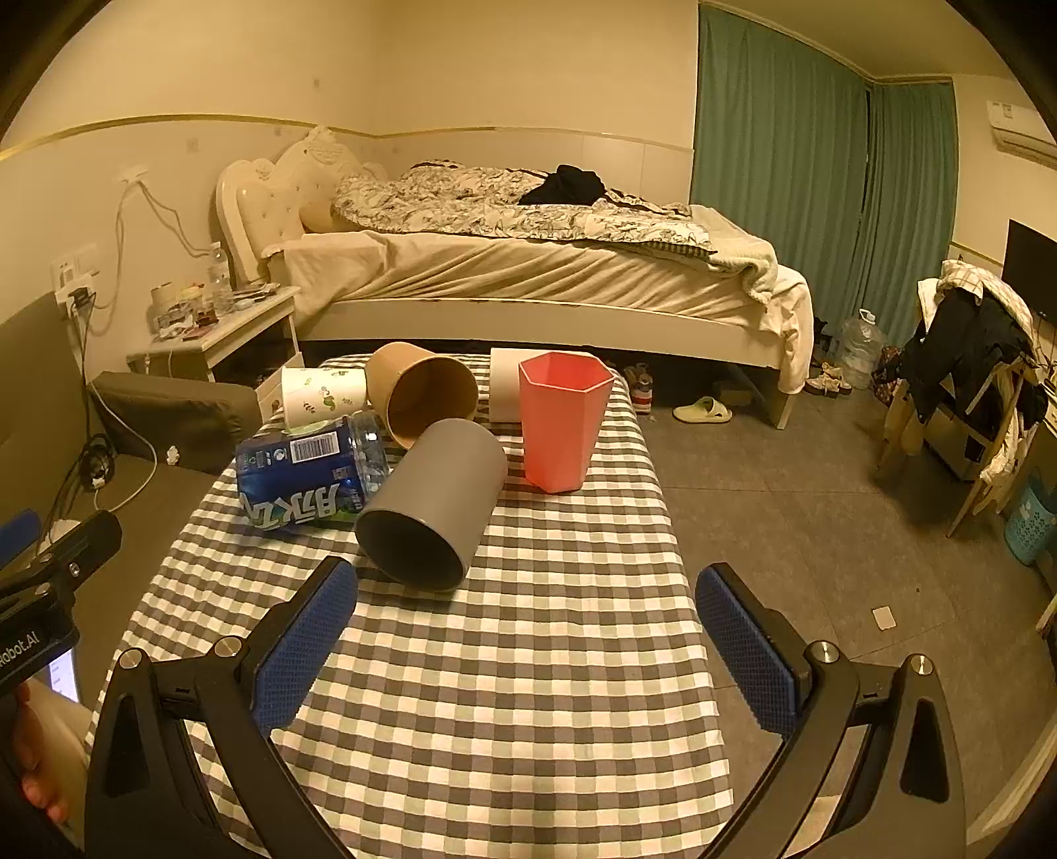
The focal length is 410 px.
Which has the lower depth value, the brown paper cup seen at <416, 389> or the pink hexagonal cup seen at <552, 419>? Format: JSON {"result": "pink hexagonal cup"}
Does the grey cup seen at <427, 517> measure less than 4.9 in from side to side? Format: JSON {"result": true}
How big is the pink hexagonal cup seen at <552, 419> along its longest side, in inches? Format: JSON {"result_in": 4.2}
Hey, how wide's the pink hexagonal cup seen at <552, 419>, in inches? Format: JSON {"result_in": 2.2}
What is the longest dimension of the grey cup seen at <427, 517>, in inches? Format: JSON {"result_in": 4.6}
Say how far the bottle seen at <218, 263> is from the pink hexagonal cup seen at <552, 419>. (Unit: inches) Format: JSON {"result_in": 42.4}
